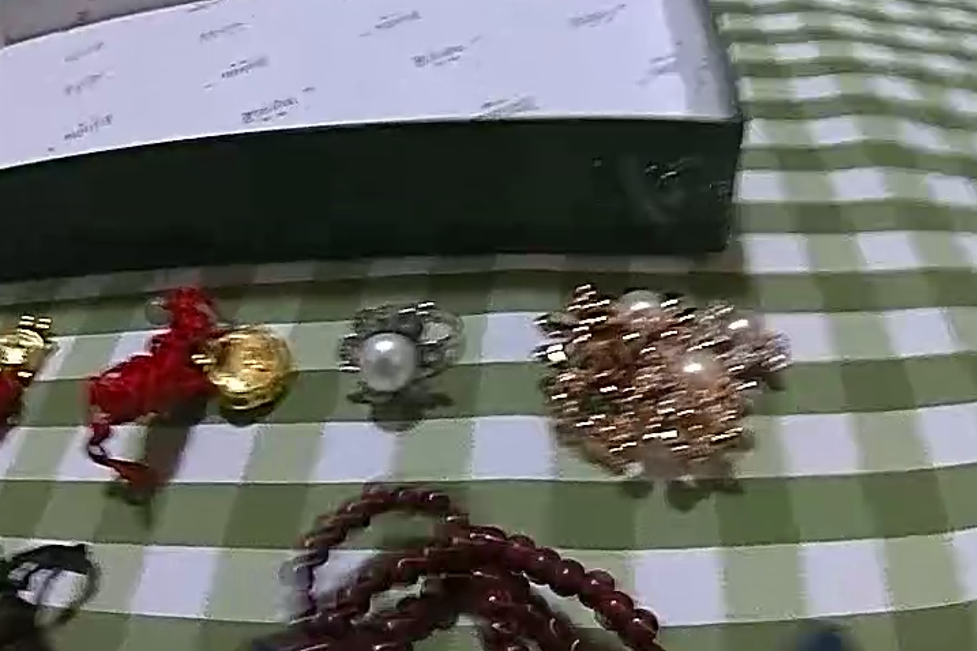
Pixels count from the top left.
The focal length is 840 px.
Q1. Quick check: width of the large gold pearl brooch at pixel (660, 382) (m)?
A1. Best guess: 0.041 m.

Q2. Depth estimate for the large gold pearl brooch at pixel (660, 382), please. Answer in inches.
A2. The depth is 5.8 in.

